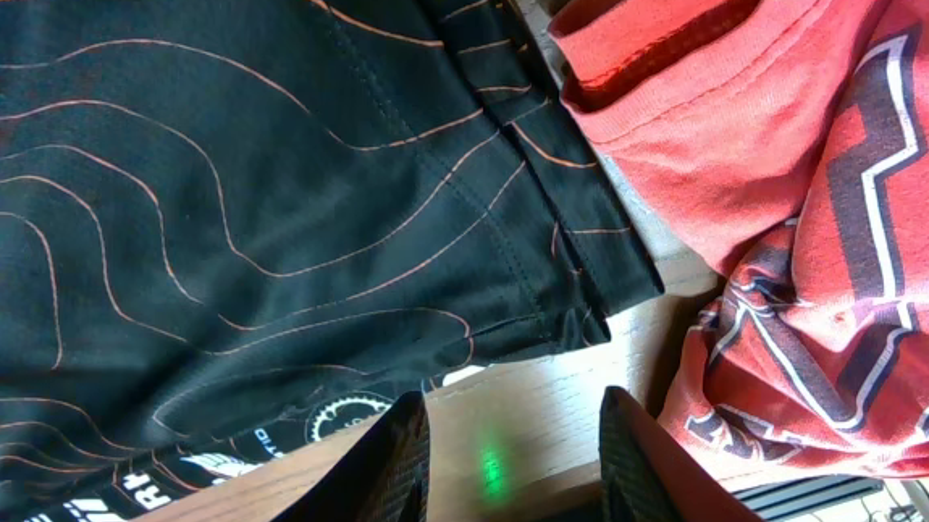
[request] Could you work out how far sideways the hand needs to shift to line up with the fabric located at (829, 160) (inches)?
[reply] right by 3.2
[request] The fabric located at (829, 160): how far above or below the gripper axis, as the wrist camera sees it (inches)?
[reply] up by 1.4
[request] how far forward along the gripper's axis is the fabric located at (829, 160) relative to the finger tips
Measure in inches. Leave out the unit.
[reply] 2.2
